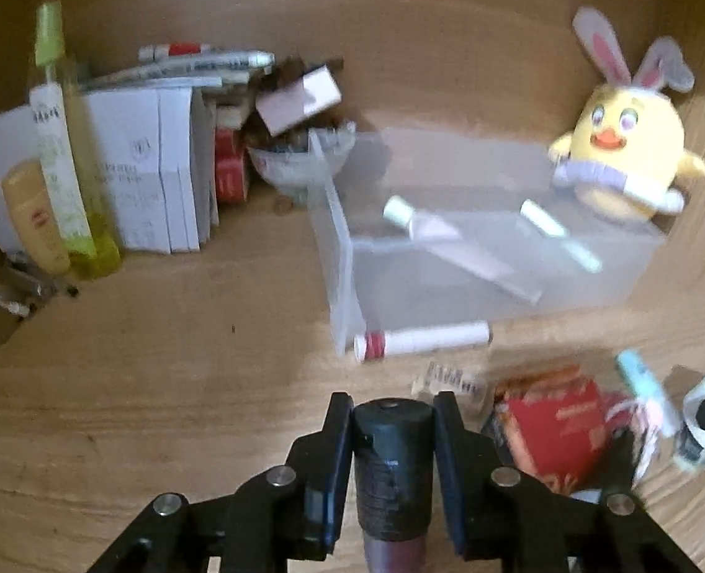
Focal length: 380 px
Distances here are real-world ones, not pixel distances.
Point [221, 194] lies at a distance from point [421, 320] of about 8 inches.
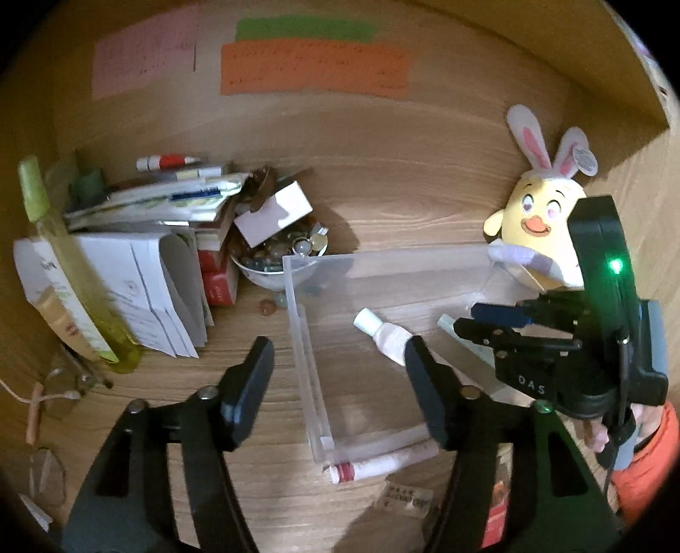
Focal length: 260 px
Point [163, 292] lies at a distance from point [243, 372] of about 5 inches.
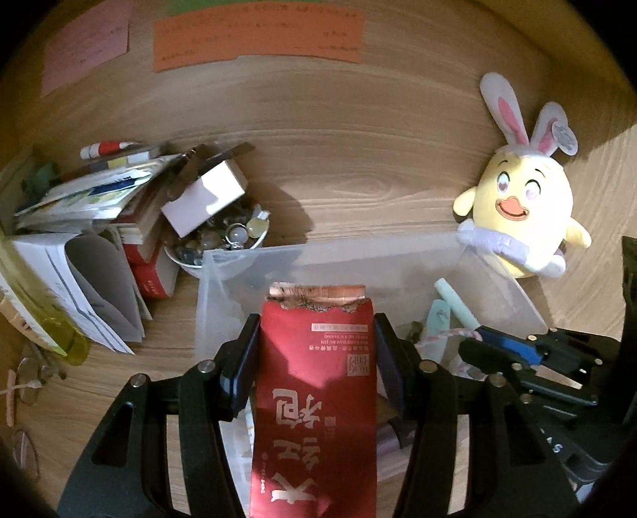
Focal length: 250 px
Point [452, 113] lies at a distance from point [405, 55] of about 4 inches.
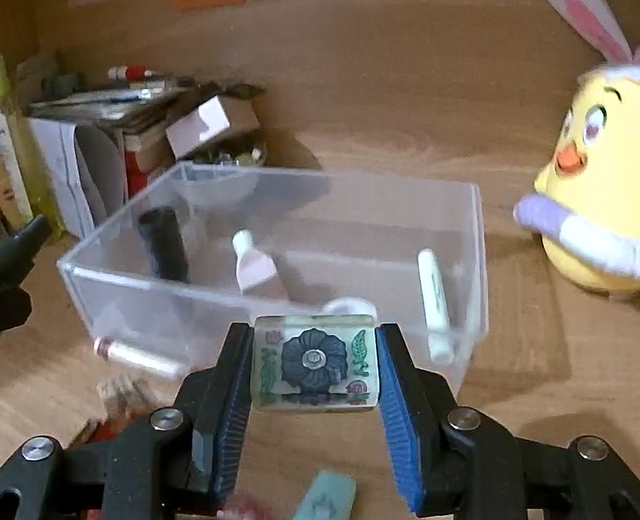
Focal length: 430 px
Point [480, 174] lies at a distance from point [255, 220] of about 9 inches.
